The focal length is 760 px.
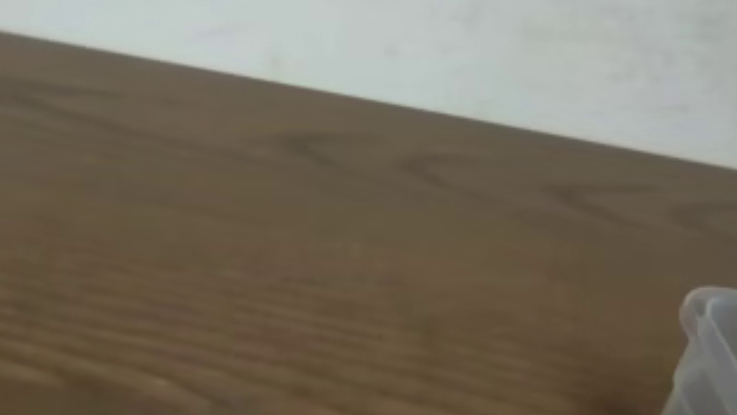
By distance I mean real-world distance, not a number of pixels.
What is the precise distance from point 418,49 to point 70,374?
0.35 metres

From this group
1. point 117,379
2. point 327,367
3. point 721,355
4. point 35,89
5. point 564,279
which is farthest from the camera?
point 35,89

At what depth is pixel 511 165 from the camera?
54.8cm

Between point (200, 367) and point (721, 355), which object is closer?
point (721, 355)

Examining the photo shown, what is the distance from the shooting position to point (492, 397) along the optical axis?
35.1 centimetres

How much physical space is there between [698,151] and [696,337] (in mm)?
388

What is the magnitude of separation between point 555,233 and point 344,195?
5.49 inches

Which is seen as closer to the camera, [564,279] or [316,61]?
[564,279]

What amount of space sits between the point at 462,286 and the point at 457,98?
0.21 m

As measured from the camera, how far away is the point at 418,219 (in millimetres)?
472

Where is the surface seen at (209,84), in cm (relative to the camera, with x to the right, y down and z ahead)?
(-12.2, -9.4, 58.4)

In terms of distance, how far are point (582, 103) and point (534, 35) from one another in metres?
0.07

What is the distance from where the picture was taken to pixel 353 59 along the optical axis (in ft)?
1.89

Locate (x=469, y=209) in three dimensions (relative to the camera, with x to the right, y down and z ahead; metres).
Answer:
(0.066, 0.002, 0.489)

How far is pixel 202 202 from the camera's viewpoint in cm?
44.6

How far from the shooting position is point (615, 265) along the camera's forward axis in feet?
1.54

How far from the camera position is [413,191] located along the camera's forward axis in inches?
19.63

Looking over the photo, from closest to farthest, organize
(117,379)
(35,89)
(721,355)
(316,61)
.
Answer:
(721,355), (117,379), (35,89), (316,61)

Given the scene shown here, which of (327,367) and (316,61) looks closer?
(327,367)

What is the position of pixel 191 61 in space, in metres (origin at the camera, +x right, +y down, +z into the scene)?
(-0.136, -0.112, 0.584)

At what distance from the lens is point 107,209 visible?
0.42 metres

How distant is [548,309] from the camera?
417mm

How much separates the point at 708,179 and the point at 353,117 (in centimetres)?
28.3
